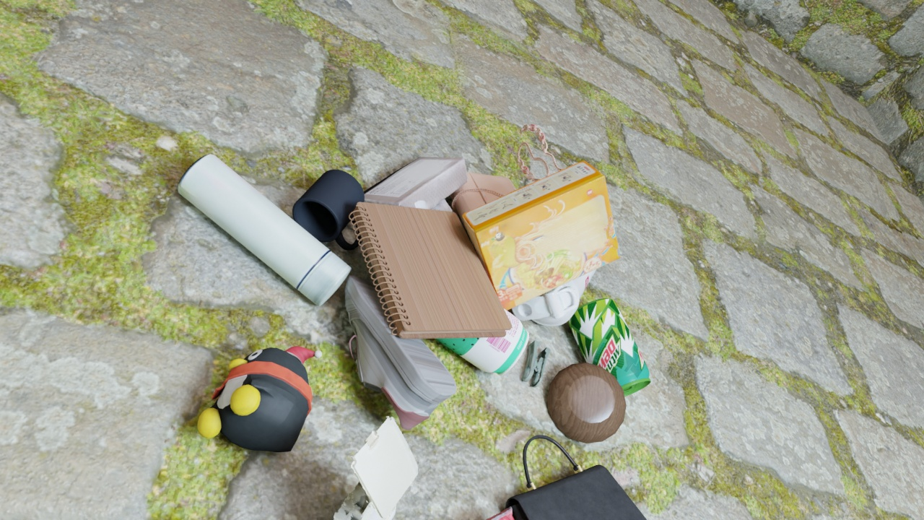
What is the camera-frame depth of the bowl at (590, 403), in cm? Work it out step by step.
Edge pixels: (545, 402), (625, 402)
Physical size across the line of sight ≈ 11.5 cm
Apparent size = 625 − 545 = 80 px
Focal length ≈ 660 px
Distance = focal length × physical size ÷ apparent size = 660 × 11.5 ÷ 80 = 94.9 cm
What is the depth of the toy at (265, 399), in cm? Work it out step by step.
Edge pixels: (200, 414), (309, 414)
Physical size across the line of sight ≈ 11.6 cm
Apparent size = 309 − 200 = 109 px
Distance = focal length × physical size ÷ apparent size = 660 × 11.6 ÷ 109 = 70.2 cm
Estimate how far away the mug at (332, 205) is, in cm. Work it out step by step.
Edge pixels: (342, 170), (342, 248)
Physical size across the line of sight ≈ 10.9 cm
Apparent size = 248 − 170 = 78 px
Distance = focal length × physical size ÷ apparent size = 660 × 10.9 ÷ 78 = 92.2 cm
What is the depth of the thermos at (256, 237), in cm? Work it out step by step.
Edge pixels: (188, 168), (337, 289)
Physical size across the line of sight ≈ 24.3 cm
Apparent size = √((337 − 188)² + (289 − 168)²) = 192 px
Distance = focal length × physical size ÷ apparent size = 660 × 24.3 ÷ 192 = 83.5 cm
